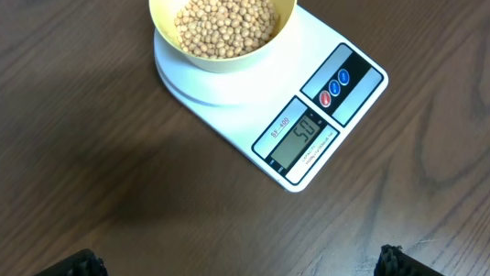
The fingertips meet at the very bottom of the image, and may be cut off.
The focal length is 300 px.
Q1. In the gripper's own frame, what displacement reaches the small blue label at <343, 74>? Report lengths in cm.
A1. Right 10.0 cm, up 2.3 cm, forward 22.4 cm

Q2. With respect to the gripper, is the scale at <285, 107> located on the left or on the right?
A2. Right

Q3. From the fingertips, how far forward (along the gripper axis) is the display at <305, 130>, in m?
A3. About 0.192 m

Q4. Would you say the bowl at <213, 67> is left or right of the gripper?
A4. Left

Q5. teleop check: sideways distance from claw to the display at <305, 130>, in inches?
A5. Right 2.4 in

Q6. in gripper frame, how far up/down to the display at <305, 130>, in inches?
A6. Down 0.9 in

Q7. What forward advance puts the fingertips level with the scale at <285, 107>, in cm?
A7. About 20.3 cm

